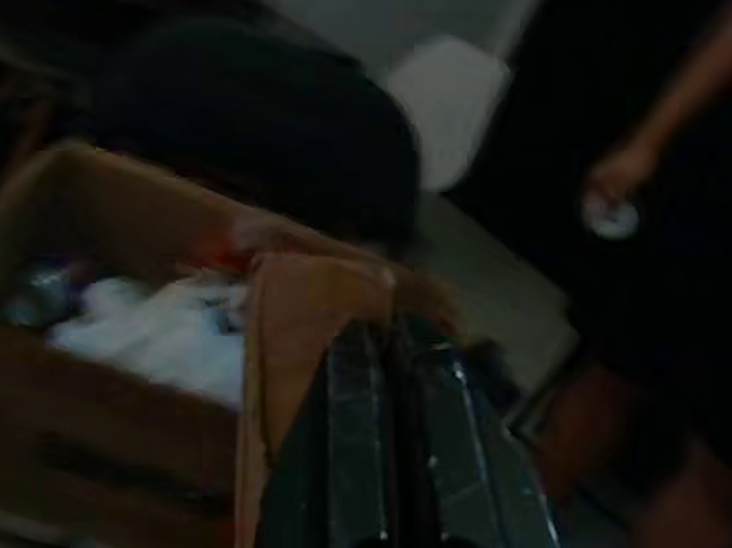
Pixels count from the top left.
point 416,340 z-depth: 9.7 cm
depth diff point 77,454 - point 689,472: -57.4 cm
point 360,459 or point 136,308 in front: point 360,459
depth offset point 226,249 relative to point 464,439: 52.5 cm
